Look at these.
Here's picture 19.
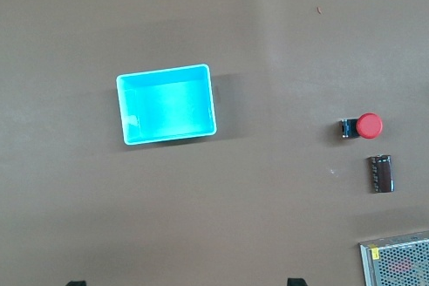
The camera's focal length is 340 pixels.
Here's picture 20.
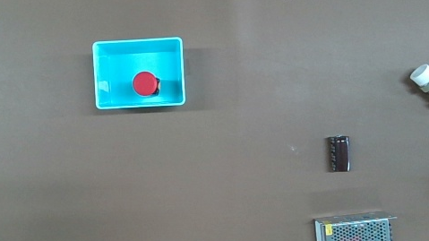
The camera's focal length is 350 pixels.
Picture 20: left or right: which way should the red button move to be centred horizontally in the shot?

right

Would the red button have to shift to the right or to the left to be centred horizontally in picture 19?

left

